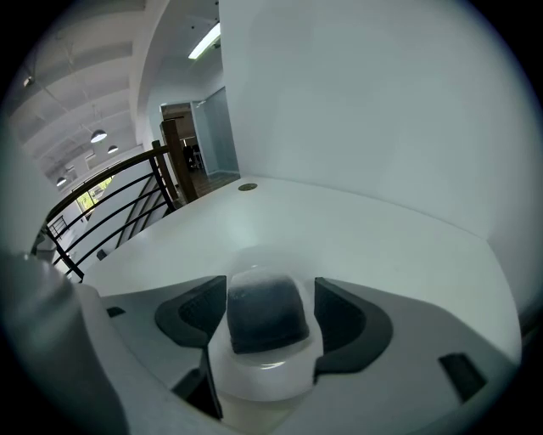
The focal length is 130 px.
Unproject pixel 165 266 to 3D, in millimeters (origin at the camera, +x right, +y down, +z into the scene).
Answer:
(-173, 83, 166)

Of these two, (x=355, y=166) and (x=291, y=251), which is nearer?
(x=291, y=251)

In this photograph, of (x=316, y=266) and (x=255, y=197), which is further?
(x=255, y=197)

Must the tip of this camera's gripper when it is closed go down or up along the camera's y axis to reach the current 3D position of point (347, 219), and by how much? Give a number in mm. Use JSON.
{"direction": "up", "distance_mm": 46}

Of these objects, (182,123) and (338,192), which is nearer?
(338,192)

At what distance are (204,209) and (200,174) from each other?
512.9 cm

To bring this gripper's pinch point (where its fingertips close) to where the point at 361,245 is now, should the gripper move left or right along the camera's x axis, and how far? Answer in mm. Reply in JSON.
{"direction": "right", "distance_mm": 144}

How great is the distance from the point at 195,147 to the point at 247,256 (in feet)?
17.942

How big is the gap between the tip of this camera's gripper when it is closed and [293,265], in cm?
4.6

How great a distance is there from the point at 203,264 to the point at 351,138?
0.382m

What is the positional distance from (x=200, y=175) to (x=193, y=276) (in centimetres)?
515.3

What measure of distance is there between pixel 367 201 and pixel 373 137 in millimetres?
148

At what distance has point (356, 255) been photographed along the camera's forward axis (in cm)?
15.7

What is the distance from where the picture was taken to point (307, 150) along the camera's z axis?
317 mm

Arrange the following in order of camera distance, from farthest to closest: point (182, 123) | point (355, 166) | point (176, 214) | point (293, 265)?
point (182, 123) → point (176, 214) → point (355, 166) → point (293, 265)

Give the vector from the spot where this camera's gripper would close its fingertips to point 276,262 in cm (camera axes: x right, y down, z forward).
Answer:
(1.2, -0.3, 2.7)

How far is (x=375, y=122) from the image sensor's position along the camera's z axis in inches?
7.31

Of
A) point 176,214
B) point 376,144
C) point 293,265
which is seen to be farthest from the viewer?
point 176,214

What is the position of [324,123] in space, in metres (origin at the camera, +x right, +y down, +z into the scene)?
(0.126, -0.220, 0.253)

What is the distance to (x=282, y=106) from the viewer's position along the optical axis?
28.7cm

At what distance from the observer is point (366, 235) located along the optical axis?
183 mm

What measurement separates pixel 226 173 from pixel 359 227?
445.8 cm

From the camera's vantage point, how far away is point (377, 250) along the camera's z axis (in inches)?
6.19

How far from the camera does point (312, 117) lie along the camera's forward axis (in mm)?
261

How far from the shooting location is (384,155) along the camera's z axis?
0.208m

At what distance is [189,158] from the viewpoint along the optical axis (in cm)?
420.4

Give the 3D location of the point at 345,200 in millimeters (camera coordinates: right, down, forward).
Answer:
(176, -35, 277)
